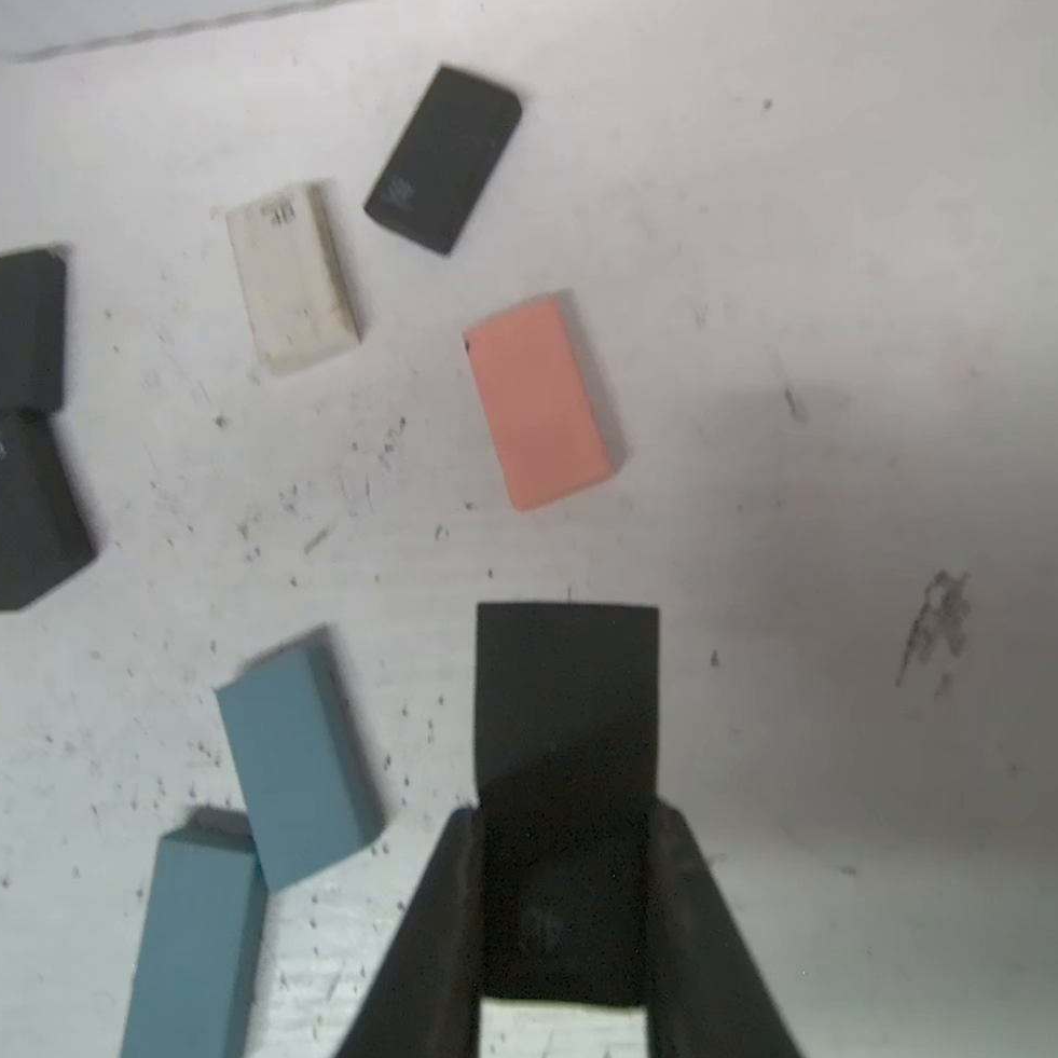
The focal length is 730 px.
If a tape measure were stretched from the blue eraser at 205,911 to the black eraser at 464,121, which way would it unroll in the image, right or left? Right
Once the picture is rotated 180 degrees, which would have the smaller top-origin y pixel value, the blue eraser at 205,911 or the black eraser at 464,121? The blue eraser
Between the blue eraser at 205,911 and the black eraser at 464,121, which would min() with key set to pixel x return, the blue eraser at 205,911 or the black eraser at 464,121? The blue eraser
